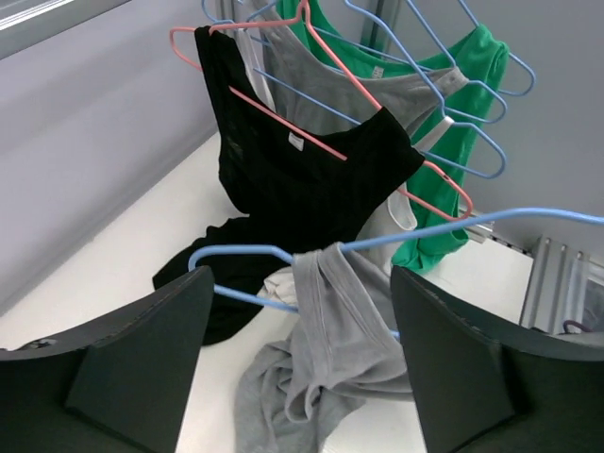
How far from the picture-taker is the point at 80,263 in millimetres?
625

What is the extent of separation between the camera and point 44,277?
60.9cm

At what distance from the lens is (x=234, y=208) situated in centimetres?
71.6

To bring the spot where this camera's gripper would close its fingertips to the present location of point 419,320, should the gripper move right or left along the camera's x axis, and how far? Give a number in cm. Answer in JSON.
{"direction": "right", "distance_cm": 3.7}

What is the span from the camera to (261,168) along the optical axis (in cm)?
50.0

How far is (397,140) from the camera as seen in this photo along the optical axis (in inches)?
12.62

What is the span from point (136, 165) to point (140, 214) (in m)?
0.101

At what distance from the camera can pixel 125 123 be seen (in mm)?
651

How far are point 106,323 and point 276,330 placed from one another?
1.657 ft

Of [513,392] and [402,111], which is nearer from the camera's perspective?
[513,392]

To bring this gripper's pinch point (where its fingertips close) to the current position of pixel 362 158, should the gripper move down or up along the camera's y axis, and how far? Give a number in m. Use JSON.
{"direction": "up", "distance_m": 0.088}

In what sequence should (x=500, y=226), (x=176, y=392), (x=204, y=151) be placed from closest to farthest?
(x=176, y=392) < (x=500, y=226) < (x=204, y=151)

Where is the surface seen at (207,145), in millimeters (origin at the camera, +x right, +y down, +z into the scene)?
(-214, -191, 815)

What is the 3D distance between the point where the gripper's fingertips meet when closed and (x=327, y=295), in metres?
0.088

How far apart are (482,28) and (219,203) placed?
0.509 meters

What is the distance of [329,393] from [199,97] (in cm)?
64.2

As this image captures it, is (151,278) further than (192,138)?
No

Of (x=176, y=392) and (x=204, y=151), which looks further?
(x=204, y=151)

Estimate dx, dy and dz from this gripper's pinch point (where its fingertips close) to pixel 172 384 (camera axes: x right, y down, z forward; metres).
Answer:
(-0.037, 0.027, -0.042)

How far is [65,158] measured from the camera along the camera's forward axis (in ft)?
1.904

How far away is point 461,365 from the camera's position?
0.084m

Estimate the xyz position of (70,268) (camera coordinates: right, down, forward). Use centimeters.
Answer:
(-39.5, 6.1, 61.8)

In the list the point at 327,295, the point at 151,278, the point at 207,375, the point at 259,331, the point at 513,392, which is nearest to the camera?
the point at 513,392

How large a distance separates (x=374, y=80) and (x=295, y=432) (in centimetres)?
45.5

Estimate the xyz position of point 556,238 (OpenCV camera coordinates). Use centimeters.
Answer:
(48.8, 1.1, 70.9)

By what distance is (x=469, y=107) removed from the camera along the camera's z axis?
45.9 centimetres

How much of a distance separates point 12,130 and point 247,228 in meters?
0.358
